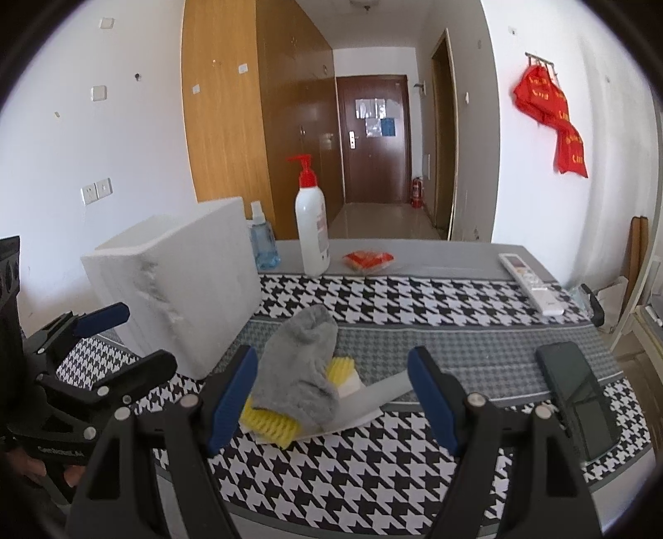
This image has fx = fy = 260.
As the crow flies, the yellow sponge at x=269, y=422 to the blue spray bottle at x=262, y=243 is 13.2 inches.
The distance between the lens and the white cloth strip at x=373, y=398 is 8.3 inches.
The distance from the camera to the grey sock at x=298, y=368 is 8.6 inches.
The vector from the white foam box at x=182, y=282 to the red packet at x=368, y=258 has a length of 11.5 inches.
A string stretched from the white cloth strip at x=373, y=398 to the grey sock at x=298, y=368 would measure 2.9 inches.
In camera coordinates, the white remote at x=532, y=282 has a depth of 12.6 inches.
